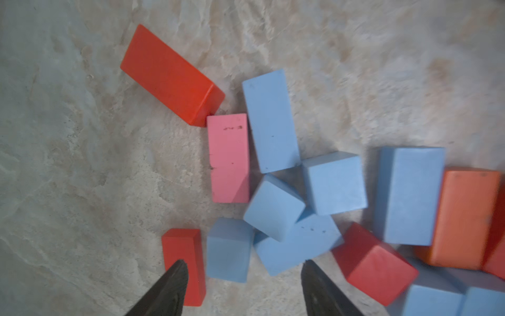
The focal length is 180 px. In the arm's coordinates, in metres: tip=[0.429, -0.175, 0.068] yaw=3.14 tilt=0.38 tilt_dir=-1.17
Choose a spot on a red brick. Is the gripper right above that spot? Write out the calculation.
Red brick: pixel (182, 246)
Going straight down, the gripper lands at: (250, 243)
Offset right in the picture ≈ -0.056 m
Offset up in the picture ≈ -0.013 m
Picture right, in the arm's axes = (cos(yaw), sin(yaw)) = (cos(3.14), sin(3.14)) = (-1.000, 0.002)
Picture up, in the arm's axes = (-sin(yaw), cos(yaw)) = (-0.002, -1.000)
Move = offset right × picture right + offset up × picture up = -0.056 × (-1.000, 0.002) + (-0.013) × (-0.002, -1.000) = (0.056, 0.013) m
New position = tip + move = (0.429, -0.175) + (0.056, 0.013) = (0.485, -0.162) m
Distance to move = √(0.056² + 0.013²) = 0.057 m
Lined up (within 0.02 m)? 0.057 ≥ 0.02, so no
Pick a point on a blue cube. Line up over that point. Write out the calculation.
Blue cube: pixel (228, 249)
Going straight down, the gripper lands at: (250, 243)
Offset right in the picture ≈ -0.015 m
Offset up in the picture ≈ -0.004 m
Picture right, in the arm's axes = (cos(yaw), sin(yaw)) = (cos(3.14), sin(3.14)) = (-1.000, 0.002)
Picture up, in the arm's axes = (-sin(yaw), cos(yaw)) = (-0.002, -1.000)
Move = offset right × picture right + offset up × picture up = -0.015 × (-1.000, 0.002) + (-0.004) × (-0.002, -1.000) = (0.015, 0.004) m
New position = tip + move = (0.429, -0.175) + (0.015, 0.004) = (0.444, -0.171) m
Distance to move = √(0.015² + 0.004²) = 0.016 m
Lined up before moving (within 0.02 m)? 0.016 < 0.02, so yes
